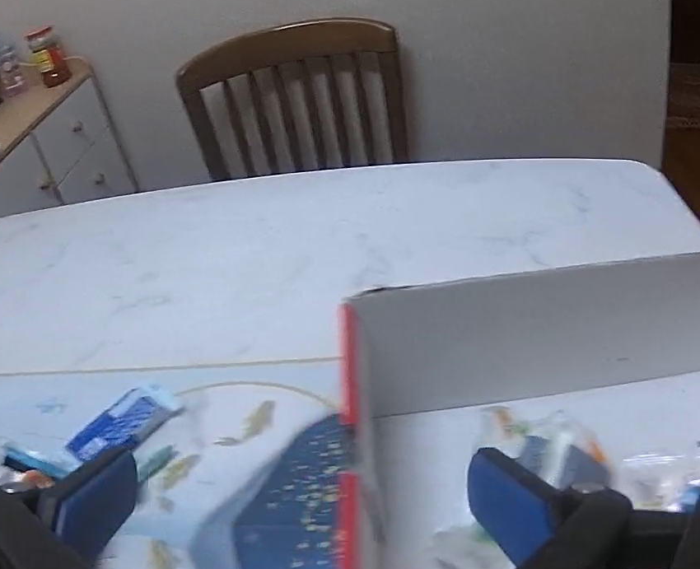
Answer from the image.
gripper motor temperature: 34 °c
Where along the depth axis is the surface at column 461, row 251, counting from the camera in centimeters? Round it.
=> The camera is 56 centimeters from the surface at column 461, row 251.
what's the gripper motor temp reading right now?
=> 34 °c
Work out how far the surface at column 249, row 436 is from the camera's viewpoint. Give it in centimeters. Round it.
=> Depth: 43 centimeters.
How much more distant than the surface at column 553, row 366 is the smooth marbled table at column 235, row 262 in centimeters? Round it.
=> By about 20 centimeters.
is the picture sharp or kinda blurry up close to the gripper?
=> kinda blurry
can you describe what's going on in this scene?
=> a white marbled table has an open box with a pale inside and red edges on it, holding some clear plastic-wrapped items. to the left there's a patterned mat with a blue and white packet and a few other small things, and dark gripper fingers with blue pads show at the bottom. behind the table are a wooden chair, a plain wall and a cabinet with a jar on top.
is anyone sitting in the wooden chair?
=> no, it's empty
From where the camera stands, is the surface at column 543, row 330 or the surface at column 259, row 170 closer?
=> The surface at column 543, row 330, I think.
